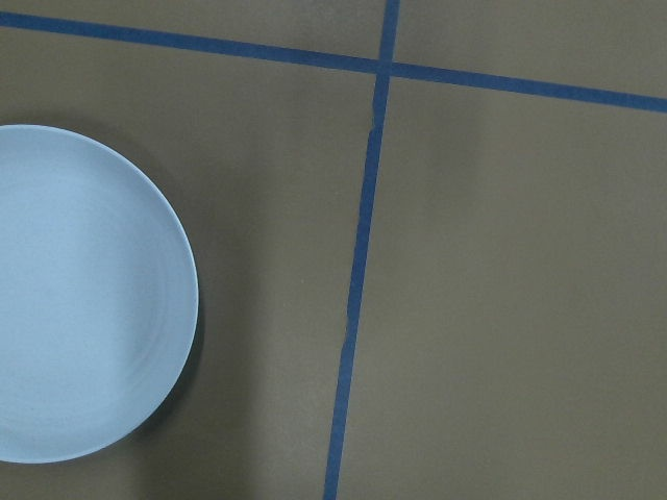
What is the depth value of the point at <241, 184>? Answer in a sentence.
The distance from the camera to the point at <241, 184> is 35 cm.
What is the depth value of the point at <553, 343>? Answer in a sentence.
The distance from the camera to the point at <553, 343> is 36 cm.
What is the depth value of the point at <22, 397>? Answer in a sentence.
The distance from the camera to the point at <22, 397> is 35 cm.
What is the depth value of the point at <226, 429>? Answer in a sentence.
The distance from the camera to the point at <226, 429> is 36 cm.
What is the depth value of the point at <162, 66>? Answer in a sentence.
The distance from the camera to the point at <162, 66> is 34 cm.
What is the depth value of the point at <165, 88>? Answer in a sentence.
The distance from the camera to the point at <165, 88> is 34 cm.
